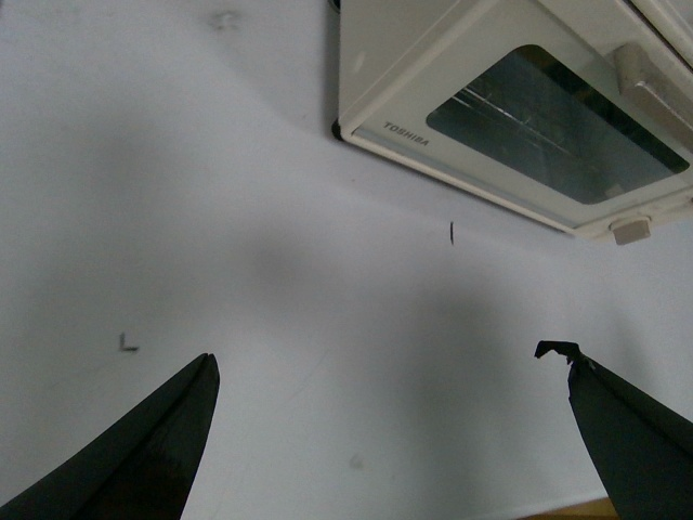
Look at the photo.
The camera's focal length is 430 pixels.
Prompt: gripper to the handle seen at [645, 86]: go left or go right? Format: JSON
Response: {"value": "right"}

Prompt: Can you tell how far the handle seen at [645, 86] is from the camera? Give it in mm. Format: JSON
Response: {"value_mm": 205}

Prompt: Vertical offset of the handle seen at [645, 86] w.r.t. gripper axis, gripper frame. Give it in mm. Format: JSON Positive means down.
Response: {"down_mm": -42}

